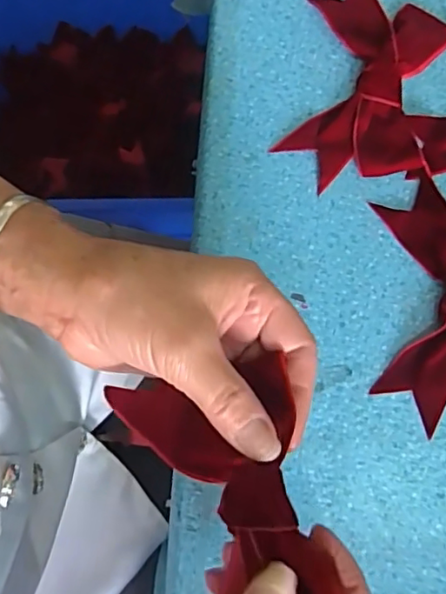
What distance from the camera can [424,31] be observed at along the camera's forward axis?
356 millimetres

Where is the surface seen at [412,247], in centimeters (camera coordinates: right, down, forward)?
(11.6, -3.0, 34.5)

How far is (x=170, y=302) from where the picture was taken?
0.241m

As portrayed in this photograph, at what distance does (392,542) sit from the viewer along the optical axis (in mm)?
324

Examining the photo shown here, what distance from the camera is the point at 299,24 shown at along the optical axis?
0.369 meters

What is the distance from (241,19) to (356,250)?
170 mm

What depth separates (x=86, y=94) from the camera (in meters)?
1.073

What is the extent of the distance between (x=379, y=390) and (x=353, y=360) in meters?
0.022

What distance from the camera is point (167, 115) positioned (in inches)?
39.41

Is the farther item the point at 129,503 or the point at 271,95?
the point at 129,503

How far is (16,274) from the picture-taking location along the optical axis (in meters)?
0.261

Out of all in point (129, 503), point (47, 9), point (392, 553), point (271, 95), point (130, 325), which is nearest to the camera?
point (130, 325)

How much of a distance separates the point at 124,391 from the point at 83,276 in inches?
2.37

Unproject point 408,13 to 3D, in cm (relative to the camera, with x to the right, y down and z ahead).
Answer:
(12.2, -18.6, 36.2)

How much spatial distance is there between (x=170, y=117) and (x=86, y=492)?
0.732 m

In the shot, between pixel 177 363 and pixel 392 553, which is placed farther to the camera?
pixel 392 553

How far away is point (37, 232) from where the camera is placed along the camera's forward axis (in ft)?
0.851

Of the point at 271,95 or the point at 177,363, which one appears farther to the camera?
the point at 271,95

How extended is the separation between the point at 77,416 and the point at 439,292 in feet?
0.860

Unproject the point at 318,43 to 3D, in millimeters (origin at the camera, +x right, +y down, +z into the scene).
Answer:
(63, -167, 366)

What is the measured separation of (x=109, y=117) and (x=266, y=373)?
2.954ft

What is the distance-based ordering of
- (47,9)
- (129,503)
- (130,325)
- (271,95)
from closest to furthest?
1. (130,325)
2. (271,95)
3. (129,503)
4. (47,9)

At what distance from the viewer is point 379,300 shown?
344 mm
